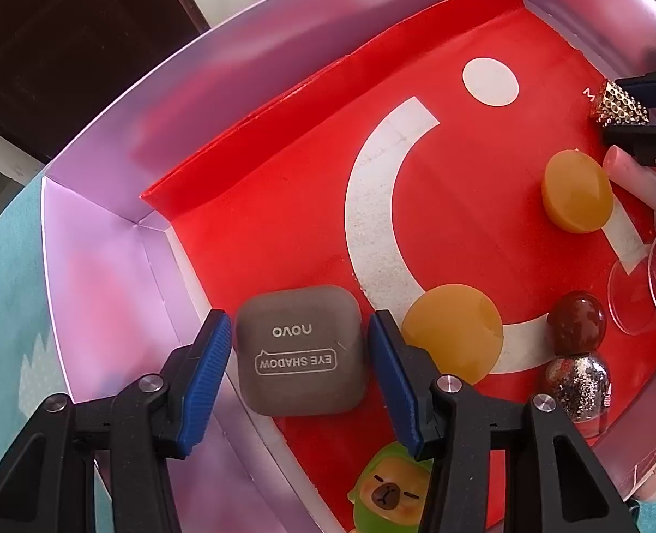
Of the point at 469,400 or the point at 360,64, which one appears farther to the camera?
the point at 360,64

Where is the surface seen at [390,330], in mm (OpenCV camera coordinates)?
(20, 20, 103)

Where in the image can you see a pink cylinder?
(639, 177)

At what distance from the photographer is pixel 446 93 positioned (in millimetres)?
143

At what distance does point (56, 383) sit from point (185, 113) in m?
0.18

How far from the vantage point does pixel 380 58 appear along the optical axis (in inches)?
5.28

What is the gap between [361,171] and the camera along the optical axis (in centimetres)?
14.3

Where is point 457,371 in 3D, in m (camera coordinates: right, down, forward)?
(0.045, 0.037, 0.106)

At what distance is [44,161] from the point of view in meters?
0.86

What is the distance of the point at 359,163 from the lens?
5.67 inches

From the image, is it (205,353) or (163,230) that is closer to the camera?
(205,353)

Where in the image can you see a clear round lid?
(655, 283)

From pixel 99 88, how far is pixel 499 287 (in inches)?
39.88

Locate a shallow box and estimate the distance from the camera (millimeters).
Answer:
(99, 234), 124 millimeters

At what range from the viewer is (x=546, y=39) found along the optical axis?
135mm

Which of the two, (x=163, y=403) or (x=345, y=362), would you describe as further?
(x=345, y=362)

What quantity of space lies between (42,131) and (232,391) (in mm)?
1148

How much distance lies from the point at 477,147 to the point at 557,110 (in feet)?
0.19

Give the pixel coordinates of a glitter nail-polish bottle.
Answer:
(576, 365)

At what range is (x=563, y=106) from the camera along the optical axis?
130 mm

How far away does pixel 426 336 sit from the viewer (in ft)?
0.36
